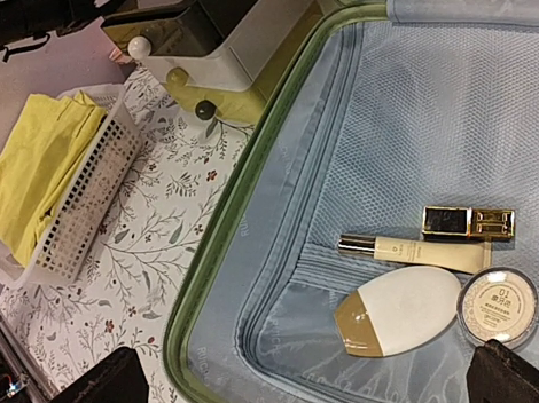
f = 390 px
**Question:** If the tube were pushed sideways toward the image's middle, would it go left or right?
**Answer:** Left

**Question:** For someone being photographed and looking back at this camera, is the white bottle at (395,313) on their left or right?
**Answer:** Left

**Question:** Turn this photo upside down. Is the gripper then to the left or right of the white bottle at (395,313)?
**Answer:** Right

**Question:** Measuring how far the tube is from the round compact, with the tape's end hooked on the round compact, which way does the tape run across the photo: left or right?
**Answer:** Left

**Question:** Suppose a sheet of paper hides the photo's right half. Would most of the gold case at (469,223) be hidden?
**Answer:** Yes

